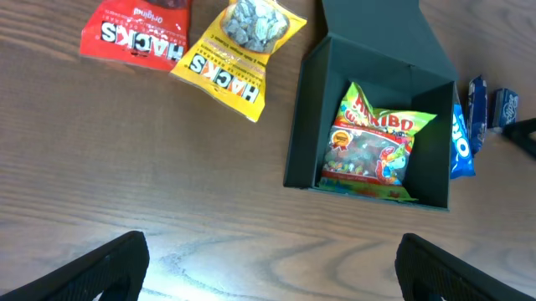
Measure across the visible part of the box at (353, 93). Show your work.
True size ≈ 20.9 cm
Edges: (299, 85), (452, 108)
Apparent size = √((452 − 299)² + (108 − 85)²) = 155 px
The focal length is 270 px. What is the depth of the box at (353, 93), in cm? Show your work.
Distance = focal length × true size / apparent size = 270 × 20.9 / 155 = 36.4 cm
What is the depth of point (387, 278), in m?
0.396
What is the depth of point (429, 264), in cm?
7.6
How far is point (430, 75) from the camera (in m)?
0.363
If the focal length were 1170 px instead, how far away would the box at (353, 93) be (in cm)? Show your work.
Distance = focal length × true size / apparent size = 1170 × 20.9 / 155 = 157.8 cm
